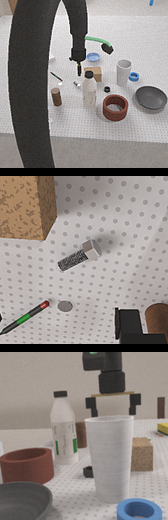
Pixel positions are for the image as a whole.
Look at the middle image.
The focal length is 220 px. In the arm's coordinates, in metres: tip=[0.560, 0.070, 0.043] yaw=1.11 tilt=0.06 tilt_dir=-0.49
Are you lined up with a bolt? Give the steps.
Bolt: pixel (81, 255)
Spot straight below the gripper: (76, 242)
Offset right in the picture ≈ 0.006 m
Offset up in the picture ≈ -0.008 m
Picture right, in the arm's axes = (cos(yaw), sin(yaw)) = (cos(1.11), sin(1.11)) = (0.445, 0.896)
Picture up, in the arm's axes = (-sin(yaw), cos(yaw)) = (-0.896, 0.445)
Move = offset right × picture right + offset up × picture up = 0.006 × (0.445, 0.896) + (-0.008) × (-0.896, 0.445) = (0.010, 0.002) m
New position = tip + move = (0.560, 0.070) + (0.010, 0.002) = (0.570, 0.072) m
Distance to move = √(0.010² + 0.002²) = 0.010 m
Lined up (within 0.02 m)? 0.010 < 0.02, so yes
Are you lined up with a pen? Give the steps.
Pen: pixel (25, 317)
Spot straight below the gripper: (76, 242)
Offset right in the picture ≈ -0.068 m
Offset up in the picture ≈ -0.103 m
Picture right, in the arm's axes = (cos(yaw), sin(yaw)) = (cos(1.11), sin(1.11)) = (0.445, 0.896)
Picture up, in the arm's axes = (-sin(yaw), cos(yaw)) = (-0.896, 0.445)
Move = offset right × picture right + offset up × picture up = -0.068 × (0.445, 0.896) + (-0.103) × (-0.896, 0.445) = (0.062, -0.107) m
New position = tip + move = (0.560, 0.070) + (0.062, -0.107) = (0.622, -0.037) m
Distance to move = √(0.062² + (-0.107)²) = 0.124 m
Lined up (within 0.02 m)? 0.124 ≥ 0.02, so no
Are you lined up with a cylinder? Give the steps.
Cylinder: pixel (167, 325)
Spot straight below the gripper: (76, 242)
Offset right in the picture ≈ 0.099 m
Offset up in the picture ≈ -0.081 m
Picture right, in the arm's axes = (cos(yaw), sin(yaw)) = (cos(1.11), sin(1.11)) = (0.445, 0.896)
Picture up, in the arm's axes = (-sin(yaw), cos(yaw)) = (-0.896, 0.445)
Move = offset right × picture right + offset up × picture up = 0.099 × (0.445, 0.896) + (-0.081) × (-0.896, 0.445) = (0.117, 0.053) m
New position = tip + move = (0.560, 0.070) + (0.117, 0.053) = (0.677, 0.123) m
Distance to move = √(0.117² + 0.053²) = 0.128 m
Lined up (within 0.02 m)? 0.128 ≥ 0.02, so no
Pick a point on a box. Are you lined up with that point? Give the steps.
Box: pixel (4, 193)
Spot straight below the gripper: (76, 242)
Offset right in the picture ≈ -0.036 m
Offset up in the picture ≈ 0.059 m
Picture right, in the arm's axes = (cos(yaw), sin(yaw)) = (cos(1.11), sin(1.11)) = (0.445, 0.896)
Picture up, in the arm's axes = (-sin(yaw), cos(yaw)) = (-0.896, 0.445)
Move = offset right × picture right + offset up × picture up = -0.036 × (0.445, 0.896) + 0.059 × (-0.896, 0.445) = (-0.069, -0.006) m
New position = tip + move = (0.560, 0.070) + (-0.069, -0.006) = (0.491, 0.064) m
Distance to move = √((-0.069)² + (-0.006)²) = 0.069 m
Lined up (within 0.02 m)? 0.069 ≥ 0.02, so no
